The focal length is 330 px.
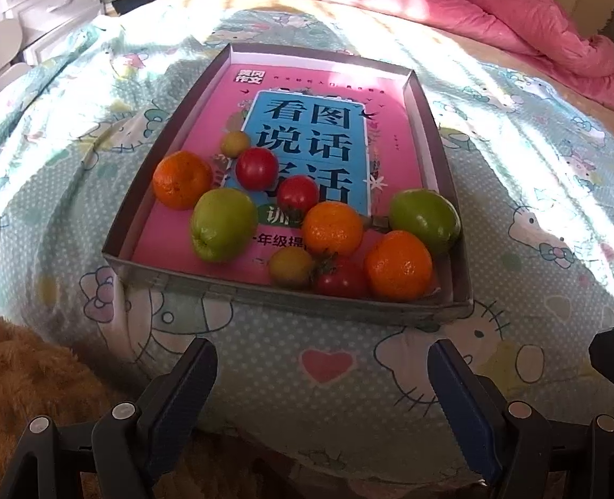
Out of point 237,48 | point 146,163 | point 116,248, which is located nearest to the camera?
point 116,248

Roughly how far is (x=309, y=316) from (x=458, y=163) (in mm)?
218

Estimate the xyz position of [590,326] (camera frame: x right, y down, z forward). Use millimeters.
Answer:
(245, 66, 199)

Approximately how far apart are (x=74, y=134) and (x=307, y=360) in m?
0.308

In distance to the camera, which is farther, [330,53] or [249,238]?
[330,53]

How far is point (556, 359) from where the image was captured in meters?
0.186

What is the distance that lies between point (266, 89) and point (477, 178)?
0.235 m

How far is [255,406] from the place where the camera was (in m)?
0.183

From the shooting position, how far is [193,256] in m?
0.204

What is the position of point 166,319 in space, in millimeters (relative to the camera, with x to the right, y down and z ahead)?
(-90, 44, 192)

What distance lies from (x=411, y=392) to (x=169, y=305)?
0.163m

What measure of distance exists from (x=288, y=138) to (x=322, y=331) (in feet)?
0.550

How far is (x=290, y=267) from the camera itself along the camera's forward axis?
0.603ft

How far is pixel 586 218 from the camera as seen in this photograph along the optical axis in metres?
0.281

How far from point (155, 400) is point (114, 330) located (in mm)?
137

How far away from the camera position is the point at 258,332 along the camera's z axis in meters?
0.193

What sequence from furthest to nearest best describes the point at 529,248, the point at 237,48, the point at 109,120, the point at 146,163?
the point at 237,48
the point at 109,120
the point at 529,248
the point at 146,163

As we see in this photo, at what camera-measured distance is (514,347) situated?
0.632 ft

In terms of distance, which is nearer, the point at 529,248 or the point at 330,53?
the point at 529,248

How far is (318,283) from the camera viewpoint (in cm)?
18.1

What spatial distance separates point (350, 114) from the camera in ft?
1.010

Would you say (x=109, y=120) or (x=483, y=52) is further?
(x=483, y=52)

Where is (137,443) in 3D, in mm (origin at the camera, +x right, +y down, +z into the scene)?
(-44, 48, 64)
